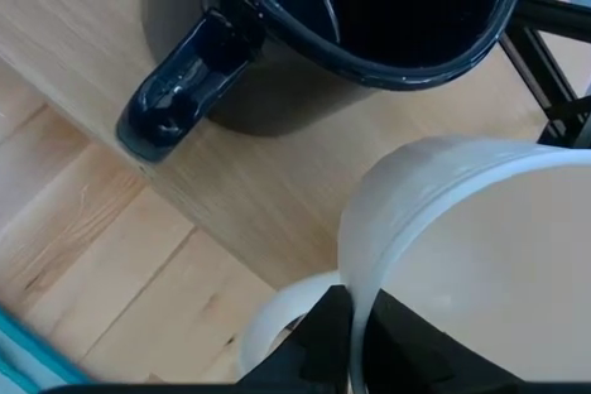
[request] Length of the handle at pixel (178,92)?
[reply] The estimate for the length of the handle at pixel (178,92) is 4.0 centimetres.
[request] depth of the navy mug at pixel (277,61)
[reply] The camera is separated from the navy mug at pixel (277,61) by 9.4 centimetres.
